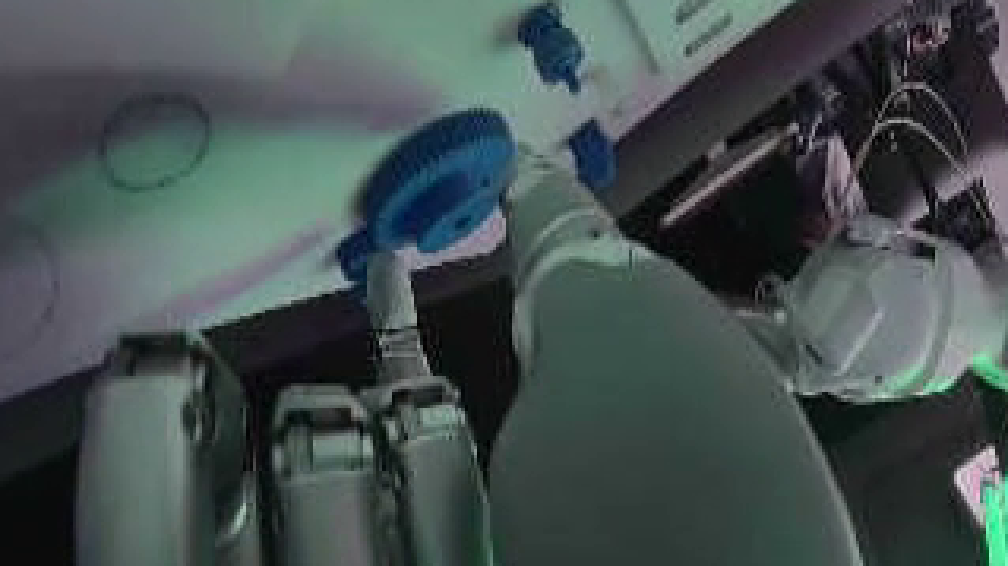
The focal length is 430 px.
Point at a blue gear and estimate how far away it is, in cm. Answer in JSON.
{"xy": [447, 178], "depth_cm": 14.4}
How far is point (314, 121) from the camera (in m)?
0.096
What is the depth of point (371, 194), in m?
0.140
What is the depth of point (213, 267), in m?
0.117
